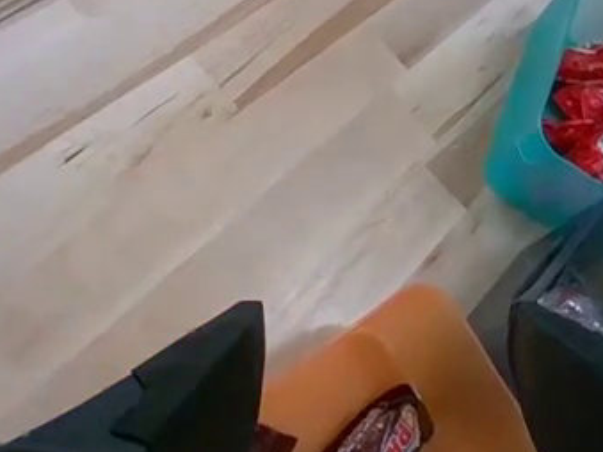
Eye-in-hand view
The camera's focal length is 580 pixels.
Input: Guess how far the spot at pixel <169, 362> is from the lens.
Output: 3.1 inches
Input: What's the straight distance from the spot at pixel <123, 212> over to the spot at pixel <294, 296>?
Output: 3.8 inches
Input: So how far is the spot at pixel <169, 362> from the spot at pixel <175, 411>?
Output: 0.6 inches
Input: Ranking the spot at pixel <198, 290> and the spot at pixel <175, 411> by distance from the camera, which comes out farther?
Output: the spot at pixel <198, 290>
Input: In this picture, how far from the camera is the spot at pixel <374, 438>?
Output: 10.6 inches
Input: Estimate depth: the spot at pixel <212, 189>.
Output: 12.3 inches
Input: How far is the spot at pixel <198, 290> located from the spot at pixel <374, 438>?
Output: 4.4 inches
